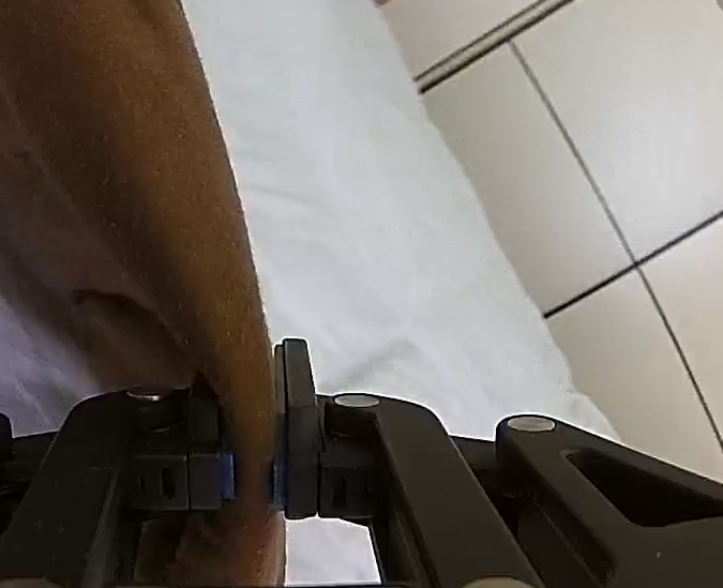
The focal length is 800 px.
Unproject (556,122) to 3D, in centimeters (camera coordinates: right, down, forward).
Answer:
(56.2, -47.6, 220.9)

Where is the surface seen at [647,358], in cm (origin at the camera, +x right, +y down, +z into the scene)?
(83.3, 20.1, 223.7)

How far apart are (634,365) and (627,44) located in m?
0.916

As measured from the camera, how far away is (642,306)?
2221 millimetres

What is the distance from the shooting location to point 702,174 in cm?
212.0

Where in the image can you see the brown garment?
(79, 16)

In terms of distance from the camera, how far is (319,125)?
29.65 inches

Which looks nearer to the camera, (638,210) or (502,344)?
(502,344)

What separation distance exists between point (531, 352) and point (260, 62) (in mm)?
645

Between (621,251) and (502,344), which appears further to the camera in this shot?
(621,251)

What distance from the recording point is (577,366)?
2.290 meters

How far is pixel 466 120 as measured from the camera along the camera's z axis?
227.7 centimetres

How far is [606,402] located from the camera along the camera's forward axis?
2284 millimetres

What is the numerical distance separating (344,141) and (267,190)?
26.6cm

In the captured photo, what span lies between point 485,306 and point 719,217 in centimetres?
140.8

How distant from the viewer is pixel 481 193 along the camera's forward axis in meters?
2.292

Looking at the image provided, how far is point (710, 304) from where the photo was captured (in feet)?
7.121
